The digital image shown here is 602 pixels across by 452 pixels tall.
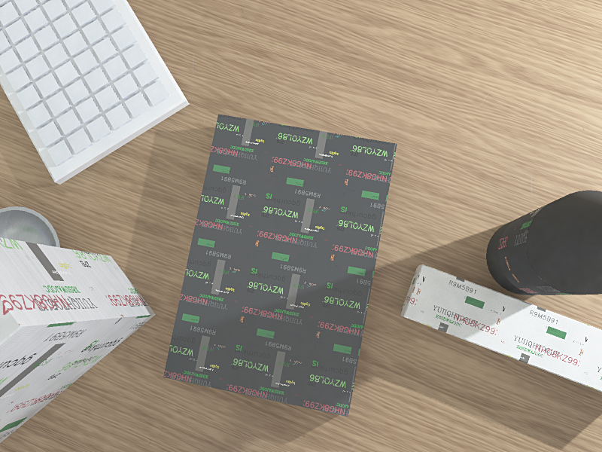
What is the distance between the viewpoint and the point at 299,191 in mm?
484

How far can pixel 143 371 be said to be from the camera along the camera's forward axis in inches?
19.86

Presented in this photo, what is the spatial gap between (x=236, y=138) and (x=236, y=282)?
11.4cm

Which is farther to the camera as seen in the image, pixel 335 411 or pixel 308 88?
pixel 308 88

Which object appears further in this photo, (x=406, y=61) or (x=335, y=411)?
(x=406, y=61)

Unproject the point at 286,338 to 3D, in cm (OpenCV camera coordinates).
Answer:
(-1.1, 8.6, 47.2)

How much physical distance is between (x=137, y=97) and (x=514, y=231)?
317mm

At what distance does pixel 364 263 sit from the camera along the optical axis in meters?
0.473

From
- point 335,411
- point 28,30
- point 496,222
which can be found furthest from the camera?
point 28,30

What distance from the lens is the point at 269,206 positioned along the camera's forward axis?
1.590 feet

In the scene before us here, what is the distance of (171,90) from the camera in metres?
0.515

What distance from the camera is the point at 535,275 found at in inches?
14.97

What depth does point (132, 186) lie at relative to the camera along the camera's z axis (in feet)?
1.716

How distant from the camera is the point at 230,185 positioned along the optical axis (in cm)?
48.9

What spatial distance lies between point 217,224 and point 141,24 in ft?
0.639

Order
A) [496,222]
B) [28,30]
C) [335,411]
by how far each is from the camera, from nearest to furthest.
[335,411] < [496,222] < [28,30]

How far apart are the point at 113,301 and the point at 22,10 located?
0.277 m

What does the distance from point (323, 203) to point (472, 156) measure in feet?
0.428

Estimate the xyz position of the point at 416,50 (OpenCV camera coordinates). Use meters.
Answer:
(0.097, -0.147, 0.516)

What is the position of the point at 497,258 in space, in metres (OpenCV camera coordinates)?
(0.145, 0.024, 0.454)

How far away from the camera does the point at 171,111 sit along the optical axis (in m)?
0.518

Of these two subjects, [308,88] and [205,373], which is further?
[308,88]

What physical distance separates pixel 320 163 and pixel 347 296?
0.106 meters
